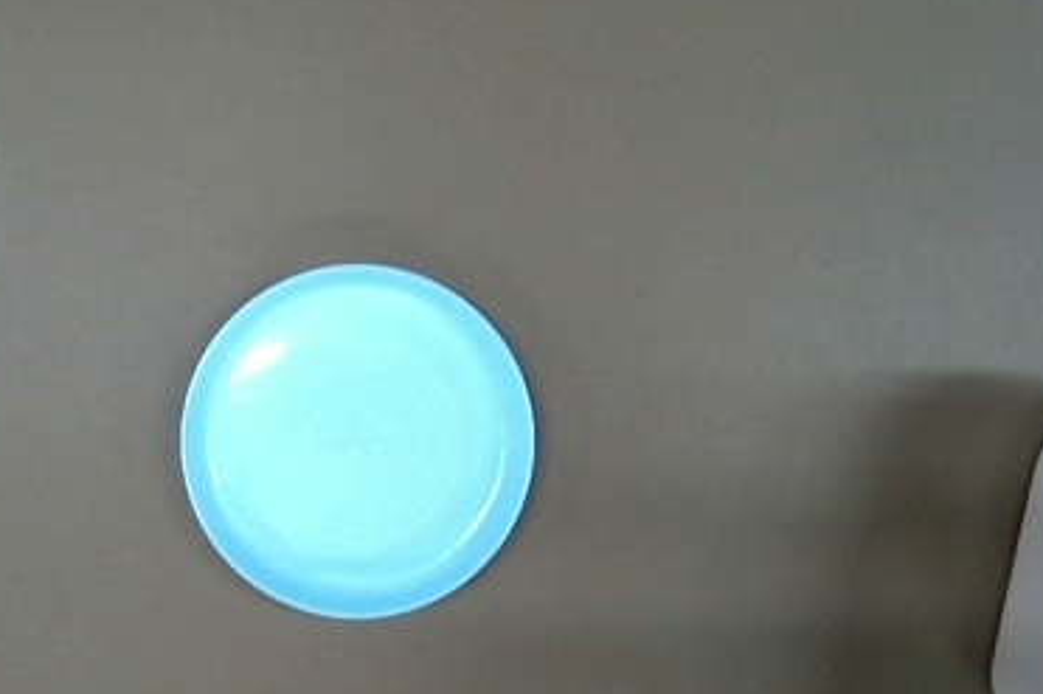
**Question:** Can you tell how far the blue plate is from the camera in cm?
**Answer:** 58.7 cm.

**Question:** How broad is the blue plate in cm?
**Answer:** 18.5 cm.

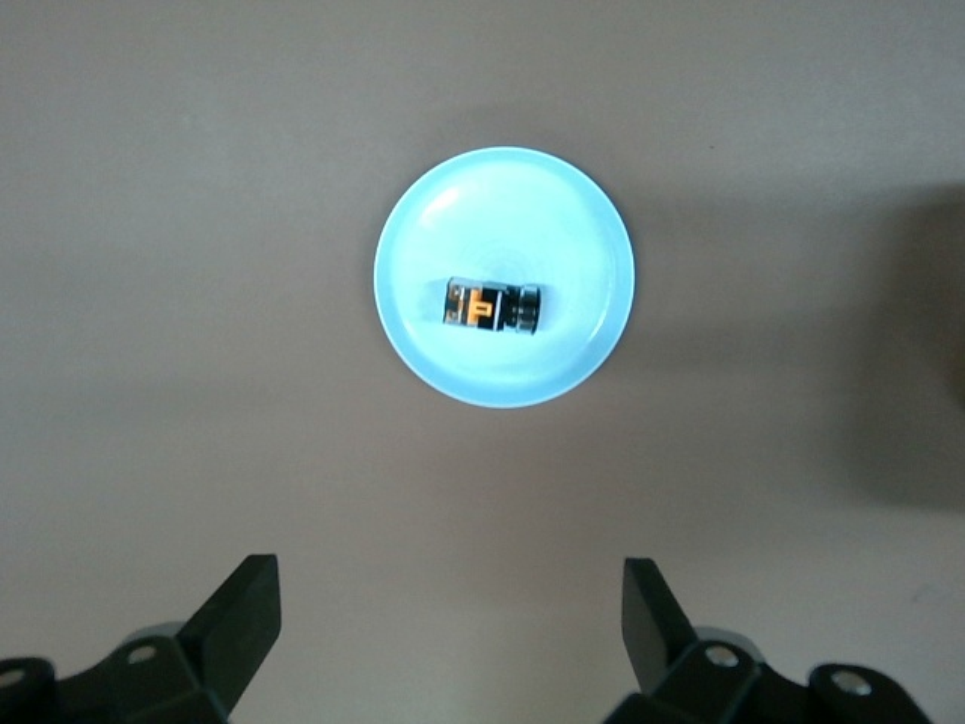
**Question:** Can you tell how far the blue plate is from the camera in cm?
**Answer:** 41.7 cm.

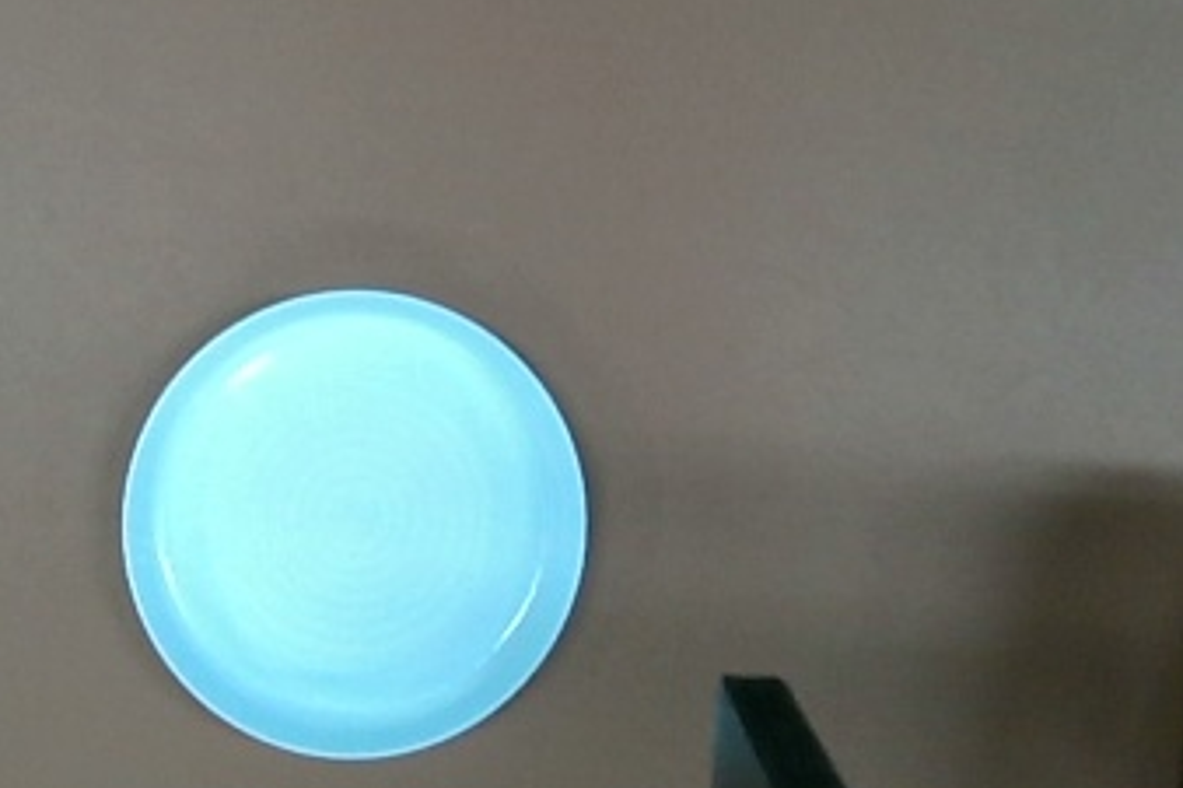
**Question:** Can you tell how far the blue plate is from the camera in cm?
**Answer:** 55.8 cm.

